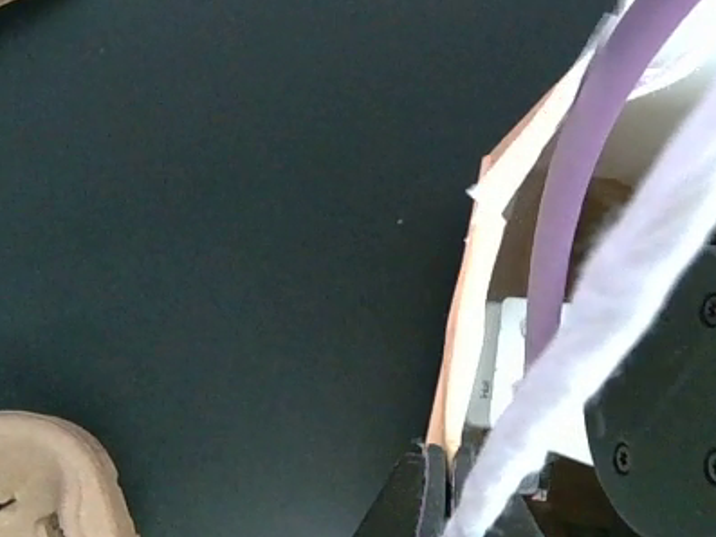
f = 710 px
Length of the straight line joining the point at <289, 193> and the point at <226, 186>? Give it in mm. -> 33 mm
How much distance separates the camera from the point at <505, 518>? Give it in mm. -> 71 mm
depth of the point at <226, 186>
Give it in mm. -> 384 mm
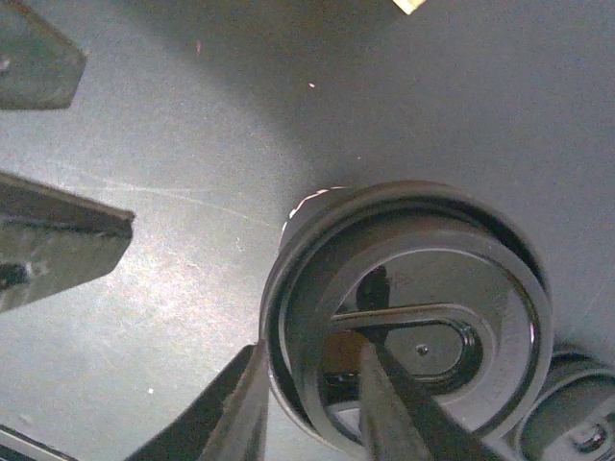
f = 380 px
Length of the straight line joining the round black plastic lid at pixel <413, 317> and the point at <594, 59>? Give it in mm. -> 224 mm
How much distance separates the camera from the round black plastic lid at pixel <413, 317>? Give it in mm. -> 98 mm
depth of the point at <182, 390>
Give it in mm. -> 232 mm
